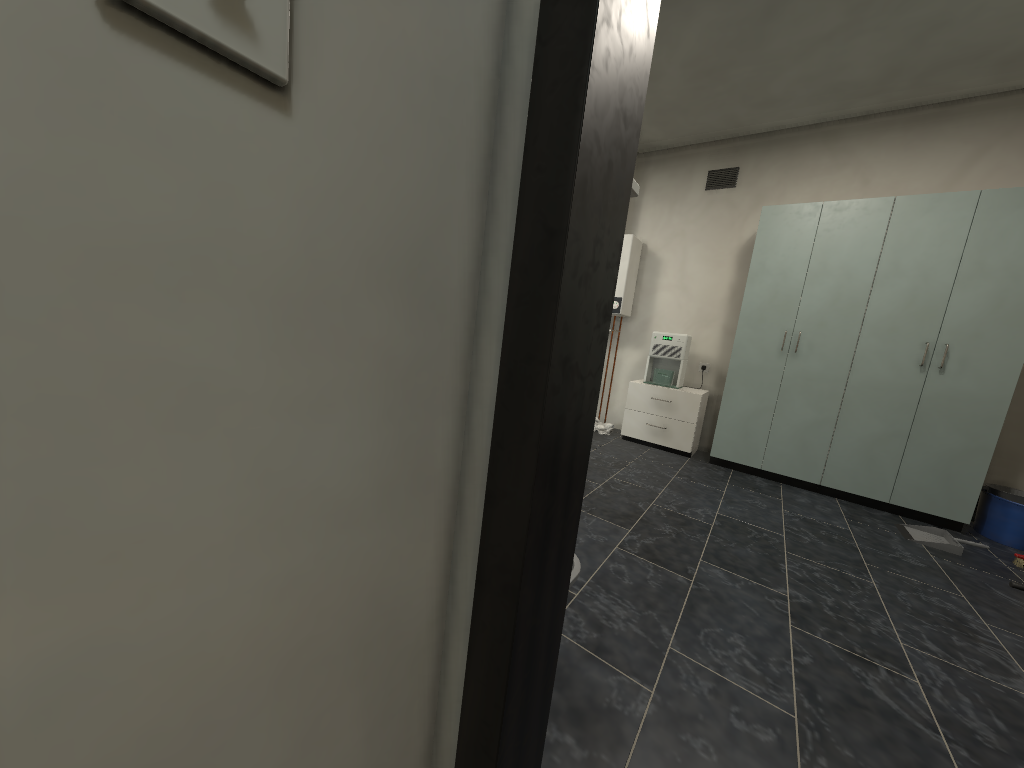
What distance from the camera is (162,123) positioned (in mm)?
196

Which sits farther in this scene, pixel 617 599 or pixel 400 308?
pixel 617 599

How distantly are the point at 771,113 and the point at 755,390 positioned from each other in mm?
2072

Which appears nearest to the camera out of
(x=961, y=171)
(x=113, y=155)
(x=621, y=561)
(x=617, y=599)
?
(x=113, y=155)

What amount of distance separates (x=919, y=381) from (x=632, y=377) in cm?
194.3

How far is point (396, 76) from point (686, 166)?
385.5 centimetres

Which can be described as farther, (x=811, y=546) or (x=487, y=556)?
(x=811, y=546)

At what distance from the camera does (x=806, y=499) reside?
2.50 meters

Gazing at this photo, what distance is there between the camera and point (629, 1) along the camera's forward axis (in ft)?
1.16

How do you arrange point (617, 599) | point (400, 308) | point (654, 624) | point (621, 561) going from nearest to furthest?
point (400, 308)
point (654, 624)
point (617, 599)
point (621, 561)

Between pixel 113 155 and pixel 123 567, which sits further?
pixel 123 567

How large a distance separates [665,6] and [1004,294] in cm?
247.2

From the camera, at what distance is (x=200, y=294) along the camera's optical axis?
0.727ft

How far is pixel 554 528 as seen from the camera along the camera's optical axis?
1.449ft

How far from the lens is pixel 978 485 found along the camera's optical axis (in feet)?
7.07

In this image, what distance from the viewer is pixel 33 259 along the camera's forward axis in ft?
0.56

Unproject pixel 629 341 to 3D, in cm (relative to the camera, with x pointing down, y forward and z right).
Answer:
(-43.0, 370.4, 118.9)

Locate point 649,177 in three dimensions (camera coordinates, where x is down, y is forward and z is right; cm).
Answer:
(-197.4, 350.1, 131.5)

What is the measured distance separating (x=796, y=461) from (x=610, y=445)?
1318 millimetres

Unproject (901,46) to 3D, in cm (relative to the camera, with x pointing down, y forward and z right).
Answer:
(-188.3, 204.3, 217.4)

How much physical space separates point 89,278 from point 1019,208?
3.63 m

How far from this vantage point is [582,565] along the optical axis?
1495mm

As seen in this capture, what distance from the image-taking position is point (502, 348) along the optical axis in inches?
15.35
